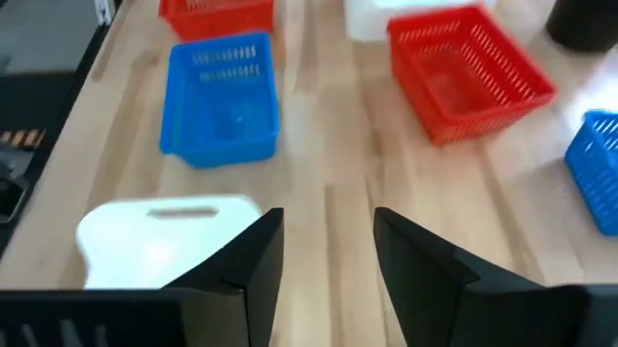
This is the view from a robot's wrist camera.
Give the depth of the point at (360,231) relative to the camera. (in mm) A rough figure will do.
296
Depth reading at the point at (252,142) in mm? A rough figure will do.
305
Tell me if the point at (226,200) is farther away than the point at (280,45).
no
